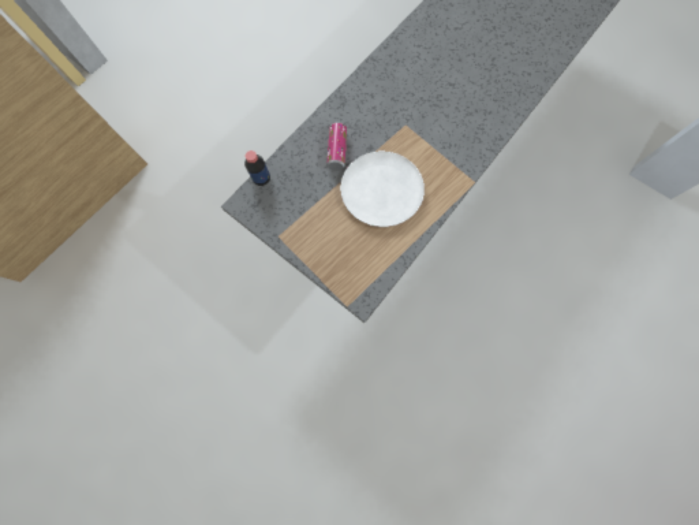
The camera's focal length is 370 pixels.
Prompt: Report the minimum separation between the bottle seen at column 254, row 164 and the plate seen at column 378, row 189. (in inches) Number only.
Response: 8

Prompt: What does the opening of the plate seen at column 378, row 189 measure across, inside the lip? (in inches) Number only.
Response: 9

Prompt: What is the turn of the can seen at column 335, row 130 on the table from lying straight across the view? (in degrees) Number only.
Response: 87

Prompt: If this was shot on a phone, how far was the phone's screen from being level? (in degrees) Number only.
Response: 17

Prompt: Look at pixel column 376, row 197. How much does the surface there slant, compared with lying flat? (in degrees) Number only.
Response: 0

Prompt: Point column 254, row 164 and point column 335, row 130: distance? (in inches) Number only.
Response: 10

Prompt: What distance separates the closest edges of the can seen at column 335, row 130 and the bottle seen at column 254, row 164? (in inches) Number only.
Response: 7

